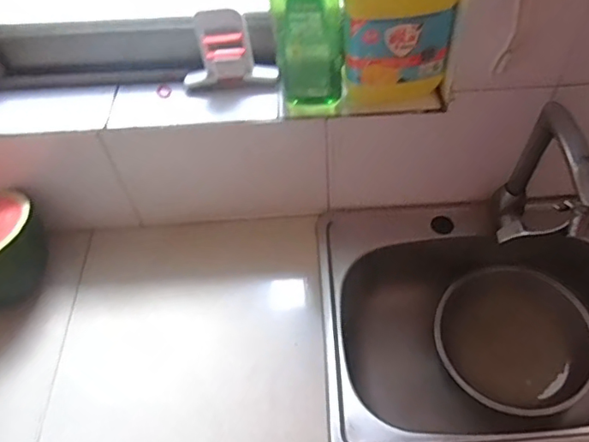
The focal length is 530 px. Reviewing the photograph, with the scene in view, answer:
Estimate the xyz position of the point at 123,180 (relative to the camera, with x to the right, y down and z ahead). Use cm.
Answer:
(-26.5, -6.4, 85.3)

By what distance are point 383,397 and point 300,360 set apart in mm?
189

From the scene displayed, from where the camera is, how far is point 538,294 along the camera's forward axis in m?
0.890

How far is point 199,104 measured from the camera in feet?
2.618

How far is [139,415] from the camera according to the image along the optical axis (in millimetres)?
722

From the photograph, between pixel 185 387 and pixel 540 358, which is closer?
pixel 185 387

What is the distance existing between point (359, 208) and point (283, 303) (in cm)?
22.6

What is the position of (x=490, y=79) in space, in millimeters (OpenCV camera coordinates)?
(268, -193, 702)

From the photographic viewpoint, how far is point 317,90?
755mm

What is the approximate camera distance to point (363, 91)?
0.746 m

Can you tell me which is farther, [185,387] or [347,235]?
[347,235]

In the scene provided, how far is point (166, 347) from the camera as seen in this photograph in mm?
779

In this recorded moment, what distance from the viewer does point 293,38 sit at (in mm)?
686

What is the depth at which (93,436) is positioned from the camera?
0.716 meters

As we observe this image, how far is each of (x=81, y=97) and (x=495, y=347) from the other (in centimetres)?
78.5

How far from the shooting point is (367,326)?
90.3 cm

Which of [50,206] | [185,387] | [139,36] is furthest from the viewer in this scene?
[50,206]

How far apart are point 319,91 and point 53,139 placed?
1.275ft

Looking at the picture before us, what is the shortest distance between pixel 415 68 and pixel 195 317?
0.481m

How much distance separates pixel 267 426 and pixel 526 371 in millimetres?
456

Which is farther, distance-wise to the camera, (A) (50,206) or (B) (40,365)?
(A) (50,206)

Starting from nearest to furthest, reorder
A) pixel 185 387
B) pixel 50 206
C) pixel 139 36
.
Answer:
1. pixel 185 387
2. pixel 139 36
3. pixel 50 206

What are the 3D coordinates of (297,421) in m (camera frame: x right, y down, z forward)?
(0.006, 0.261, 0.703)
